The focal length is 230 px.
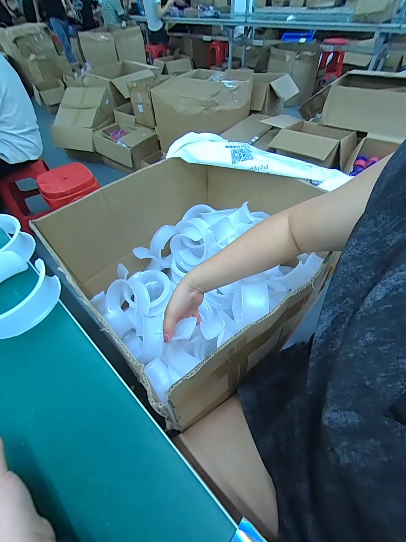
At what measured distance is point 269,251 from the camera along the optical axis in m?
0.417

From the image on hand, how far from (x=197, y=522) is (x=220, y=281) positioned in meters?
0.321

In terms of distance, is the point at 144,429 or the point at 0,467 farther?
the point at 144,429

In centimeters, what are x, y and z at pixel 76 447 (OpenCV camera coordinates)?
(-15.2, 21.2, 27.8)

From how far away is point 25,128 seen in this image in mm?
1258

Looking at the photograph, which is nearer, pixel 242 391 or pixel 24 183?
pixel 242 391

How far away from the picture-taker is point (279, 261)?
0.431 metres

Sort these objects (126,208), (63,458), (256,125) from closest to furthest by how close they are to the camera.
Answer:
(63,458) < (126,208) < (256,125)

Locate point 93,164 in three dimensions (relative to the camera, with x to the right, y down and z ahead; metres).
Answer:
(-1.132, -1.103, 2.388)

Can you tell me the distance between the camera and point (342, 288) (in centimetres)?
25.9

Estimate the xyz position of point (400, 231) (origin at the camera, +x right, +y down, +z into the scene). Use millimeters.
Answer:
(181, -37, 211)

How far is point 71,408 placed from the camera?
311 millimetres

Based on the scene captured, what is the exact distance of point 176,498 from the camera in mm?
247

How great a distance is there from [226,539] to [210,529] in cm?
1.8

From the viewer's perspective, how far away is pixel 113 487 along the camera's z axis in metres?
0.251

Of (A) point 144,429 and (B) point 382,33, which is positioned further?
(B) point 382,33

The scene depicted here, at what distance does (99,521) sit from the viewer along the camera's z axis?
235 millimetres

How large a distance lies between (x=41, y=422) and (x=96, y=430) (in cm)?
7.5

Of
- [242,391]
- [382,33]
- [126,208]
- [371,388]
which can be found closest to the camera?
[371,388]

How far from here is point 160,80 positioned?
1815mm

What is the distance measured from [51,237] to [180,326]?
37.3 cm

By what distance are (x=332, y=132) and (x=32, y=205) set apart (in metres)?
2.069
